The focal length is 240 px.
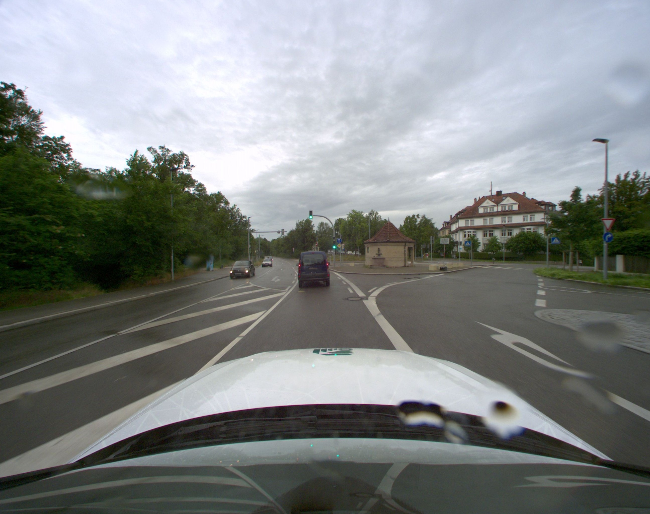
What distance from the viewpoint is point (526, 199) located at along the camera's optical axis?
6060 cm

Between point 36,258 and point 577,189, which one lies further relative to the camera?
point 577,189

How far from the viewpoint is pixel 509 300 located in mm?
8648

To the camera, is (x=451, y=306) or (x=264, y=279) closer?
(x=451, y=306)

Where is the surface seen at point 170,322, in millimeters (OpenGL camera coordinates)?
(-4069, -1686, -6232)

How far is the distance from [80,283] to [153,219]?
182 inches

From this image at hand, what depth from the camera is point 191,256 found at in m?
37.6

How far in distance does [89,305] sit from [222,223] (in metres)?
58.7

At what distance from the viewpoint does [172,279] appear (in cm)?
1763

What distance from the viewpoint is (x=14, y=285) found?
9.80 metres

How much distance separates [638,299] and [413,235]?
40299 mm

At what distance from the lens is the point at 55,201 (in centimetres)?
1106

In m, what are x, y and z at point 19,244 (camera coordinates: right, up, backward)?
(-12.69, 0.44, -9.97)

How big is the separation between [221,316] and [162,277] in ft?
45.1

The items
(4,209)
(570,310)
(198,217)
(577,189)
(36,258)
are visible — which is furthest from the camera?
(198,217)

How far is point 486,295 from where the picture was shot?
9638 millimetres

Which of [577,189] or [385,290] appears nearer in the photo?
[385,290]

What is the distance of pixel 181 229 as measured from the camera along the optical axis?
621 inches

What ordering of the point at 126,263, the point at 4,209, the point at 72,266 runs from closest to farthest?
the point at 4,209, the point at 72,266, the point at 126,263

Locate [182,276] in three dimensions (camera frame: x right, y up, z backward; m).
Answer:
(-12.26, -1.77, -20.32)

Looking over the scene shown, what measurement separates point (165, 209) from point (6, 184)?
6444mm

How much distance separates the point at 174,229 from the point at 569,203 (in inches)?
1122

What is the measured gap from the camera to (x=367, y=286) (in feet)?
38.4
